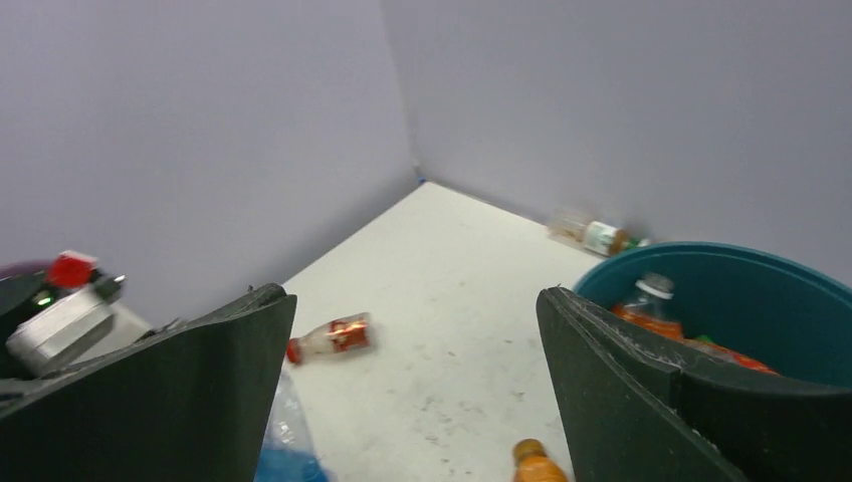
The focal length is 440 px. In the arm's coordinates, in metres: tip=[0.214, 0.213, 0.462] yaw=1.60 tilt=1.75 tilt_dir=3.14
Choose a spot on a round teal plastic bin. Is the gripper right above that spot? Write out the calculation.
Round teal plastic bin: at (771, 308)
Where the gripper would land: below the image
Error right in the image ≈ 0.290 m
Error up in the image ≈ 0.164 m
Image right, in the arm's axes = (cos(yaw), sin(yaw)) = (cos(1.60), sin(1.60)) = (-0.029, 1.000)
Image up, in the arm's axes = (-sin(yaw), cos(yaw)) = (-1.000, -0.029)
Move = error right * image right + error up * image up = 0.290 * (-0.029, 1.000) + 0.164 * (-1.000, -0.029) = (-0.172, 0.285) m
Target = tip + move = (0.214, 0.213) + (-0.172, 0.285) = (0.042, 0.498) m
Distance to move = sqrt((-0.172)^2 + 0.285^2) = 0.333 m
Lined up (within 0.02 m)? 0.333 >= 0.02, so no
